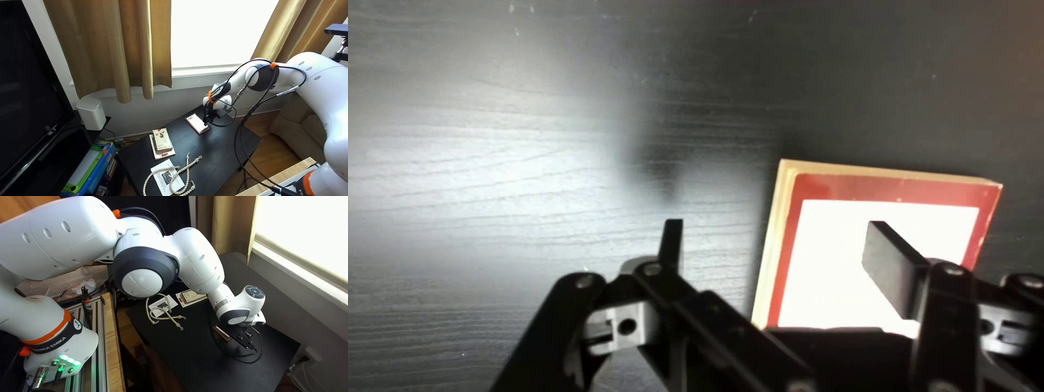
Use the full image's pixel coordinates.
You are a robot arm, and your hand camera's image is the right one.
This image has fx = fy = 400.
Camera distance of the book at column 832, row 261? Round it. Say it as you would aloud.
Twenty-one centimetres
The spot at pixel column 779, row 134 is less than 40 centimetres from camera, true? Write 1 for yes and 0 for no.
1
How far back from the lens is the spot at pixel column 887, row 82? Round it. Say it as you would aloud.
Eighteen centimetres
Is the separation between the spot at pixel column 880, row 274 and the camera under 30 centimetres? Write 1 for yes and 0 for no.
1
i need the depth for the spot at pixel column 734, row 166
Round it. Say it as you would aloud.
Nineteen centimetres
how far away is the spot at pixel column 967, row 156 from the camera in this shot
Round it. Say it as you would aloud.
Twenty centimetres
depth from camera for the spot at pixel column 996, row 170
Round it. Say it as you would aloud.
Twenty centimetres
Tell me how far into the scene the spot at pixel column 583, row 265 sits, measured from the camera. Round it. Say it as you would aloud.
Twenty centimetres
